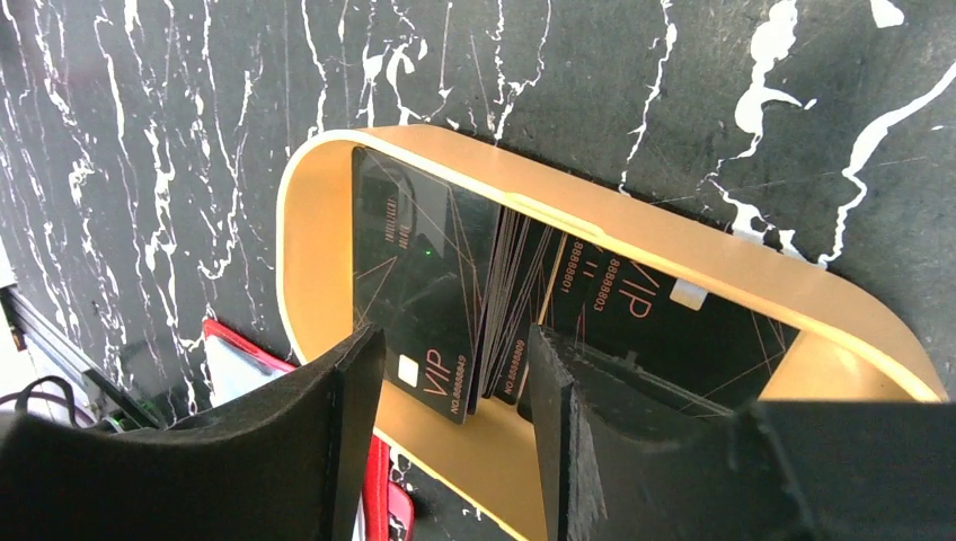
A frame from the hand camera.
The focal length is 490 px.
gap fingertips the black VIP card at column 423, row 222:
3.5 cm.
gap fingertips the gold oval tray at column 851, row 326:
9.8 cm.
